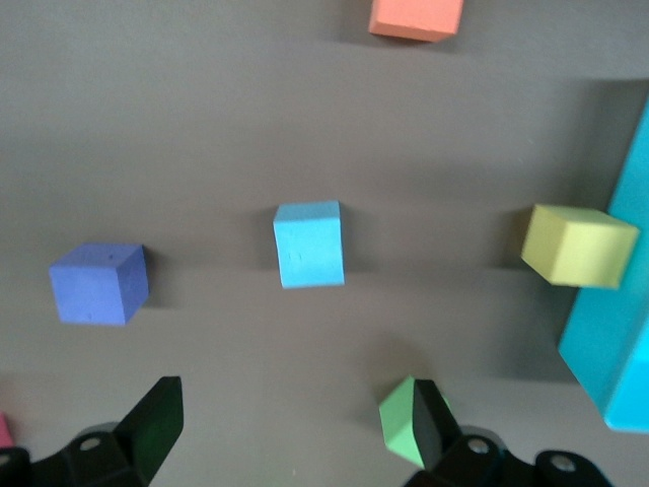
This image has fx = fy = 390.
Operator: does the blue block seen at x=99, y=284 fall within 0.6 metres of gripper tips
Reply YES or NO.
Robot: YES
